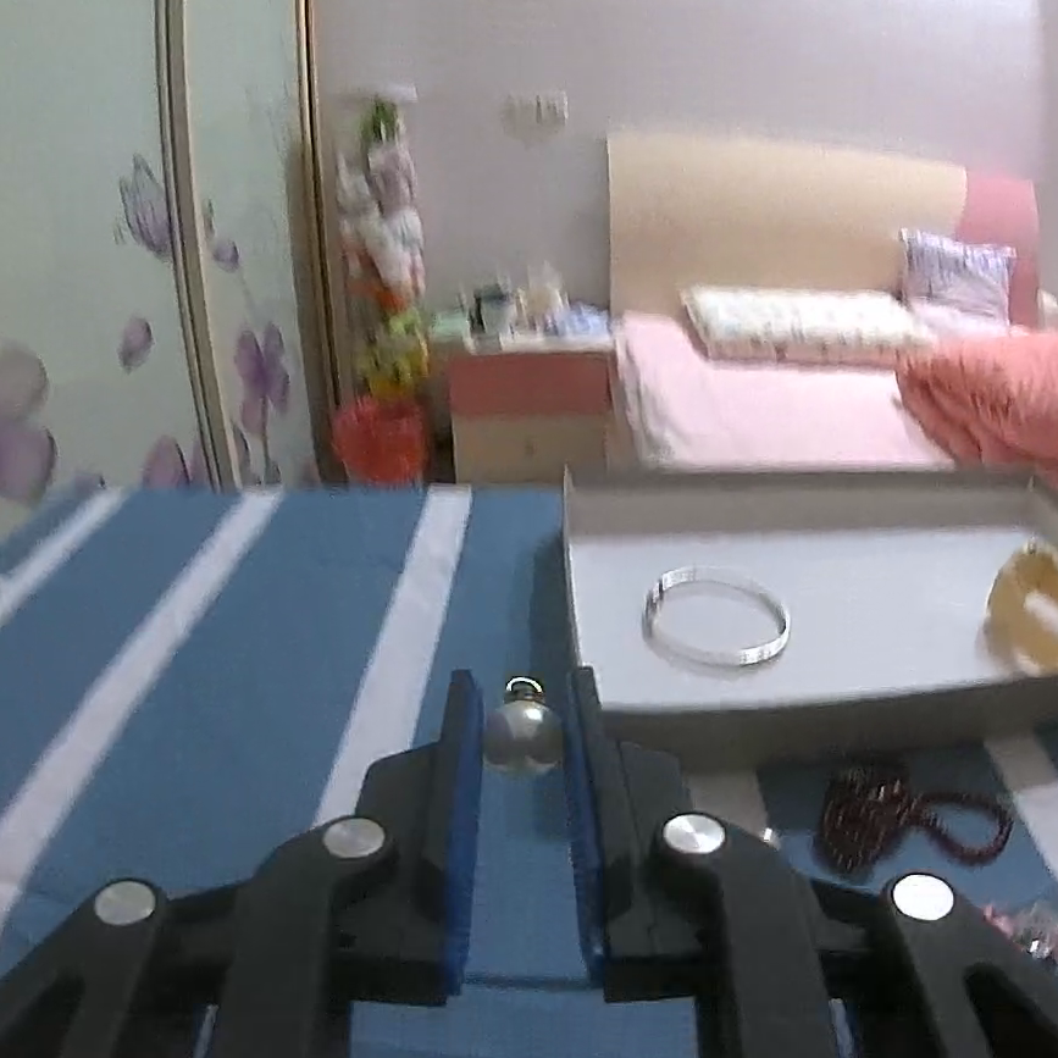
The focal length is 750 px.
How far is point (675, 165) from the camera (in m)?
1.979
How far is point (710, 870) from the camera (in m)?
0.070
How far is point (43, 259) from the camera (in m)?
0.908
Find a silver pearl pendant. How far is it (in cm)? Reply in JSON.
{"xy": [521, 730], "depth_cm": 11.8}
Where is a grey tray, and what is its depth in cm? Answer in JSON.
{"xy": [880, 565], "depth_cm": 38.3}
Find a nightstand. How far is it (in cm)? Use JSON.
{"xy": [527, 405], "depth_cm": 199.8}
